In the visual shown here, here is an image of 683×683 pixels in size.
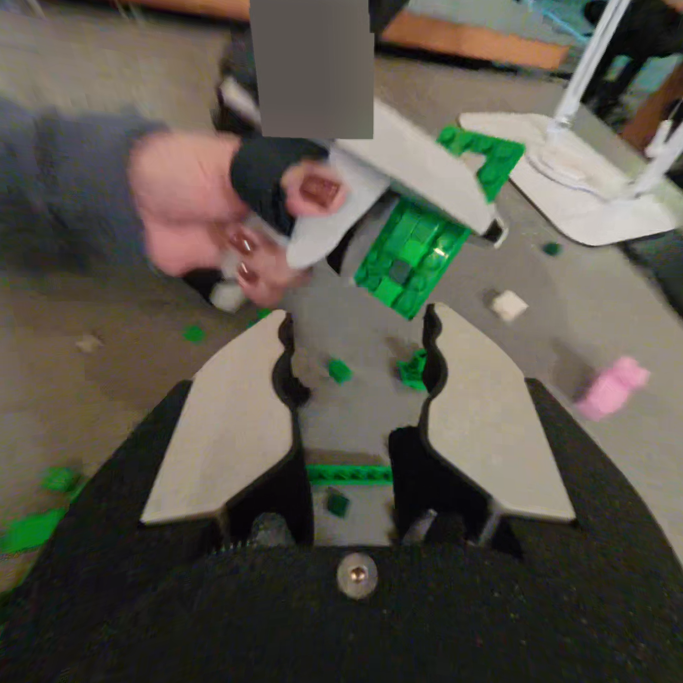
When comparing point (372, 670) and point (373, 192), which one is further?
point (373, 192)

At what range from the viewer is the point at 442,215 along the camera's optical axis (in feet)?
0.358

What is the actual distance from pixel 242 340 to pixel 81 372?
0.122 m

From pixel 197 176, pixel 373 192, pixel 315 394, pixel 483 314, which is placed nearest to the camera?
pixel 373 192

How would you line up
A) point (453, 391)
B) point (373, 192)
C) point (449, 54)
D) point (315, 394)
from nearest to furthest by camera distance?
point (453, 391)
point (373, 192)
point (315, 394)
point (449, 54)

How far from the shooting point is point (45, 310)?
19.5 cm

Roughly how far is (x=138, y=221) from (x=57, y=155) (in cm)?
4.7

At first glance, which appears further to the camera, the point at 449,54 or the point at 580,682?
the point at 449,54

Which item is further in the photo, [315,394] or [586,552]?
[315,394]

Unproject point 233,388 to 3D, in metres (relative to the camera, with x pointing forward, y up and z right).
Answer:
(0.090, -0.012, -0.027)

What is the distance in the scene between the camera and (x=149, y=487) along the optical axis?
6.9 centimetres

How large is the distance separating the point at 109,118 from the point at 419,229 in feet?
0.534

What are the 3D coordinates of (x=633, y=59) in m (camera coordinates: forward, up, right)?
(1.583, 1.386, 1.433)

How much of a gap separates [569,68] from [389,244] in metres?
2.444

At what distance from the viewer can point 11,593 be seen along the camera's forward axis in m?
0.133

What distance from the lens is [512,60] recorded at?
19.46 inches

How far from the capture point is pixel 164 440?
0.255ft

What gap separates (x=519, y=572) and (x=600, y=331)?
0.263 m

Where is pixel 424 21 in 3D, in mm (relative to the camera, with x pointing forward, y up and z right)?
(437, 416, 108)

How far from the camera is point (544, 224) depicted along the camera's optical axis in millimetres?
311

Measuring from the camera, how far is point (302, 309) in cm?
22.0

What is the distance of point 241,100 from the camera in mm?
152

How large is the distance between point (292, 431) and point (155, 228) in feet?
0.462
